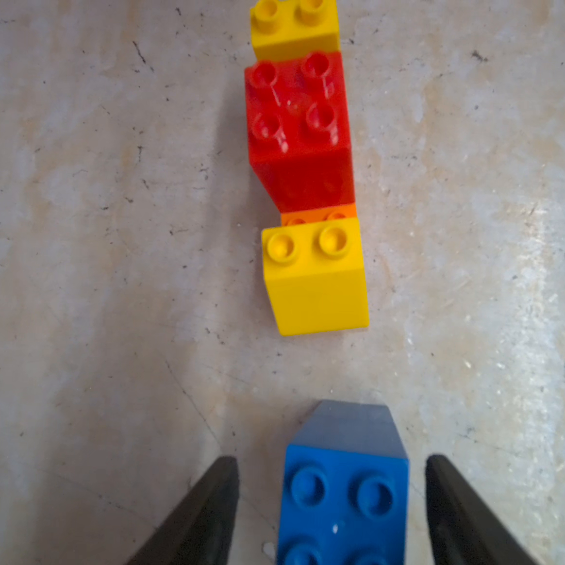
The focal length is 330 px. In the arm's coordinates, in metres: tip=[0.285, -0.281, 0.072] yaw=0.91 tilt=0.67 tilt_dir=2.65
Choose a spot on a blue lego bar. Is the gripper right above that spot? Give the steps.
Blue lego bar: at (340, 514)
Spot straight below the gripper: (328, 472)
Error right in the image ≈ 0.005 m
Error up in the image ≈ -0.002 m
Image right, in the arm's axes = (cos(yaw), sin(yaw)) = (cos(0.91), sin(0.91)) = (0.614, 0.790)
Image up, in the arm's axes = (-sin(yaw), cos(yaw)) = (-0.790, 0.614)
Move = error right × image right + error up × image up = 0.005 × (0.614, 0.790) + (-0.002) × (-0.790, 0.614) = (0.005, 0.003) m
New position = tip + move = (0.285, -0.281) + (0.005, 0.003) = (0.290, -0.278) m
Length of the move = √(0.005² + 0.003²) = 0.006 m
Lined up (within 0.02 m)? 0.006 < 0.02, so yes
